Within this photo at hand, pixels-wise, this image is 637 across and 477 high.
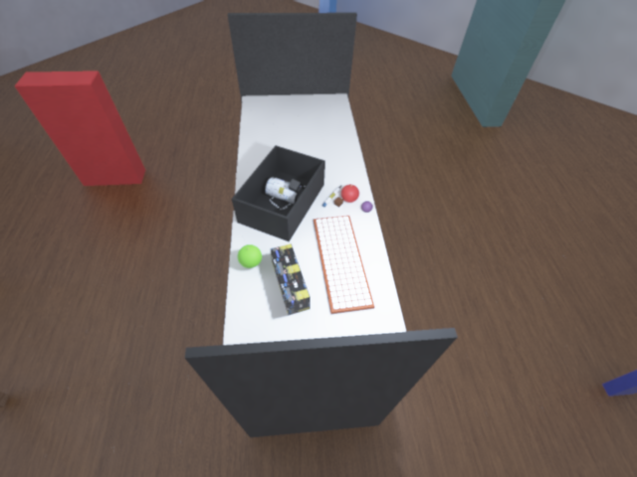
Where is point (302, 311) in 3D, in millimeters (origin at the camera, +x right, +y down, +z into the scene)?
(-47, 211, 1015)

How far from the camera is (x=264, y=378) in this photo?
799 millimetres

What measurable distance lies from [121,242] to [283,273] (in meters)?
1.410

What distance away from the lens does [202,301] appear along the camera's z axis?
70.11 inches

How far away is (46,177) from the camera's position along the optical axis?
2.288 meters

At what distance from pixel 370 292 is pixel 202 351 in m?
0.537

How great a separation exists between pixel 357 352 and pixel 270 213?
53.7cm

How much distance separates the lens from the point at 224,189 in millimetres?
2267

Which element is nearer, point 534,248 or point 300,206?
point 300,206

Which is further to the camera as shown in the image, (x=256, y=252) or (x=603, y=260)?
(x=603, y=260)

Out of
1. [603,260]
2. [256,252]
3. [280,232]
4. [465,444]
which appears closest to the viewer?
[256,252]

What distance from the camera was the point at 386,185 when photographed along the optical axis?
7.646 feet

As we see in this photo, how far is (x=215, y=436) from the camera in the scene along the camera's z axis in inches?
55.87

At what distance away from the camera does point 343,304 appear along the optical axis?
1017 millimetres

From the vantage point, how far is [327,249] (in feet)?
3.730

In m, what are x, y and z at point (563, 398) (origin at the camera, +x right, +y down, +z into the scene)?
(1.078, 0.706, 1.544)

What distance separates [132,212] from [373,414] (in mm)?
1769
